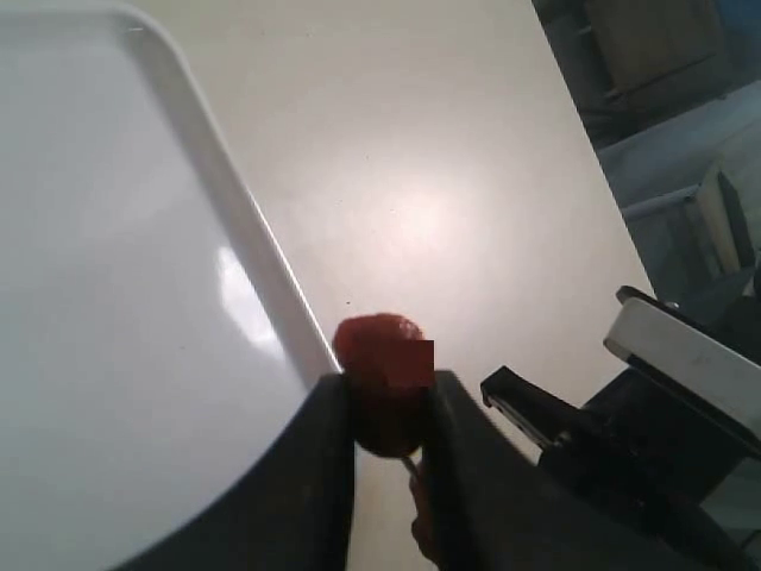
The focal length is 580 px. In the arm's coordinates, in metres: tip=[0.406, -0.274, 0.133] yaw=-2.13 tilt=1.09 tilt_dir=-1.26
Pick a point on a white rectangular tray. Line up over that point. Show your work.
White rectangular tray: at (157, 371)
Where the gripper would land: (386, 414)
Offset right in the image ≈ 0.036 m (measured in the arm's xy plane; from this camera angle, the point appears left of the landing spot)
Offset up in the image ≈ 0.033 m
Image right, in the arm's axes = (cos(yaw), sin(yaw)) = (cos(-2.13), sin(-2.13)) = (-0.531, -0.848)
Image up, in the arm's axes = (-sin(yaw), cos(yaw)) = (0.848, -0.531)
Move = offset right * image right + offset up * image up = 0.036 * (-0.531, -0.848) + 0.033 * (0.848, -0.531) = (0.009, -0.048) m
Target = tip + move = (0.406, -0.274) + (0.009, -0.048) = (0.415, -0.322) m
Length of the move = sqrt(0.009^2 + (-0.048)^2) = 0.049 m
Lined up already (within 0.02 m)? 0.049 >= 0.02, so no
